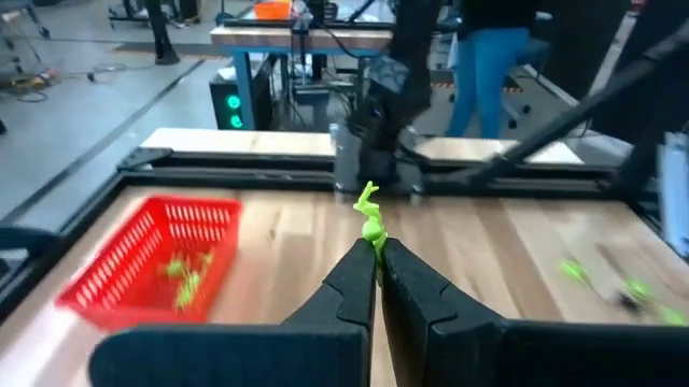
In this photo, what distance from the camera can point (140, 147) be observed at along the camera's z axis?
21.93 inches

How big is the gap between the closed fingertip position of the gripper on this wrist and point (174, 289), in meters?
0.320

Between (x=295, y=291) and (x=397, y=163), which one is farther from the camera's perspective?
(x=397, y=163)

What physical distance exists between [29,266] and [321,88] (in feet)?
7.242

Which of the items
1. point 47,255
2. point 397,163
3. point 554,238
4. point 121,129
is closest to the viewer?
point 47,255

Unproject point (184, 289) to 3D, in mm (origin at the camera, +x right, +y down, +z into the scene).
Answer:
(-166, 96, 356)

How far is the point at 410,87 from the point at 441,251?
196mm

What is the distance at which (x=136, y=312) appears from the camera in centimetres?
27.9

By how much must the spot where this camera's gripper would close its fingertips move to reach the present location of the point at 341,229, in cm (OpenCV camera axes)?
(-1.6, 2.3, 33.4)

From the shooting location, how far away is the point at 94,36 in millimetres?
4197

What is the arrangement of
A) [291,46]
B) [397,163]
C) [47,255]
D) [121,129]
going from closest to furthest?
[47,255] < [397,163] < [291,46] < [121,129]

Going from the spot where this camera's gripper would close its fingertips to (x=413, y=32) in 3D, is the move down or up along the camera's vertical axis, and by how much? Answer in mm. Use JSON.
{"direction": "up", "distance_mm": 196}

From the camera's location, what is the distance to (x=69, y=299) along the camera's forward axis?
0.288m

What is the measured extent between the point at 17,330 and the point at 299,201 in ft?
1.031

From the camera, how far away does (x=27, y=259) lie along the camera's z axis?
36.7cm

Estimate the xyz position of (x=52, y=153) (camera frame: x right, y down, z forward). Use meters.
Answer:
(-1.889, -0.277, 2.212)

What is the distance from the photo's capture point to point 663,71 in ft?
1.285

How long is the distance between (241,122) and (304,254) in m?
1.705

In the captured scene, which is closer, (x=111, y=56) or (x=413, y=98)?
(x=413, y=98)

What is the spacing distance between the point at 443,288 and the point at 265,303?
0.310 m

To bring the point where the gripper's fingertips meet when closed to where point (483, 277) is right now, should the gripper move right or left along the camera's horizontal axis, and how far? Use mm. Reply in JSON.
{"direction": "right", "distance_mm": 142}

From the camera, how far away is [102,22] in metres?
4.717

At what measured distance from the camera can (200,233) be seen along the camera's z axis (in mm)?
410

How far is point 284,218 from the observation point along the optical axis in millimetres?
459

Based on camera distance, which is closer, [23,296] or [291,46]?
[23,296]

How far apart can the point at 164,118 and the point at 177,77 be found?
953mm

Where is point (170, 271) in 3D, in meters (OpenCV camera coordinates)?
(-0.191, 0.081, 0.376)
